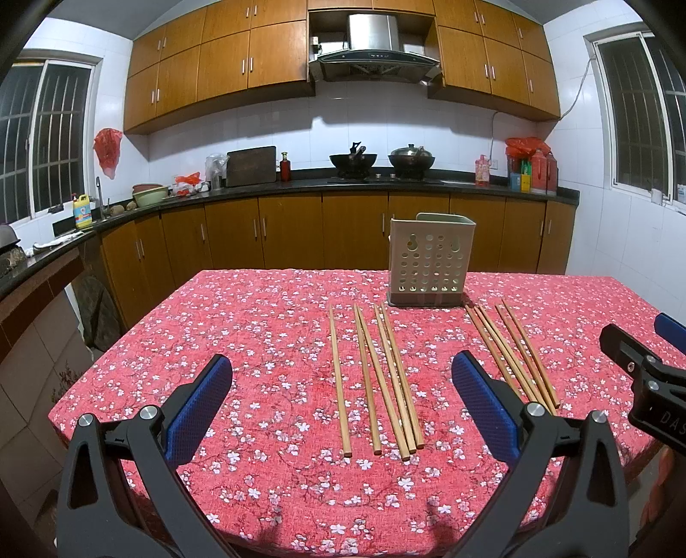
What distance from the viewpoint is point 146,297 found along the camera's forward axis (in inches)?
53.78

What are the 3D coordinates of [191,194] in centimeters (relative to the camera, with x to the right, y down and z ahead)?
(-121.9, -67.8, 181.0)

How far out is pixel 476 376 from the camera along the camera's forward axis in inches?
3.54

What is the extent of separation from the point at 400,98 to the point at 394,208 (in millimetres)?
1047

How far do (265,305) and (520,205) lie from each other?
175.6 cm

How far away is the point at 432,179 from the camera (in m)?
1.761

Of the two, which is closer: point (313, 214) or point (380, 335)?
point (380, 335)

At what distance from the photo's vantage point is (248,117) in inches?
69.71

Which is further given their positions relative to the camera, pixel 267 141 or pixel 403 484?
pixel 267 141

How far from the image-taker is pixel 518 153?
1656mm

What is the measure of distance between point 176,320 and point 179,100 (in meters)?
1.938

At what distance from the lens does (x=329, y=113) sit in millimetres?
1770

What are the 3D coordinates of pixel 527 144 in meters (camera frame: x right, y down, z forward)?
(1.558, -1.134, 1.608)

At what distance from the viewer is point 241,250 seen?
159.3 centimetres

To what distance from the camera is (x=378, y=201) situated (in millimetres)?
1476

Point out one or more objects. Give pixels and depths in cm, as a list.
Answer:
- table (257,326): 38.2 cm
- dark counter (299,188): 145.1 cm
- beige perforated utensil holder (430,259): 39.7 cm

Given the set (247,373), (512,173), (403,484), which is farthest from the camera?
(512,173)

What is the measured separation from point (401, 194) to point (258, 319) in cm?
128.2
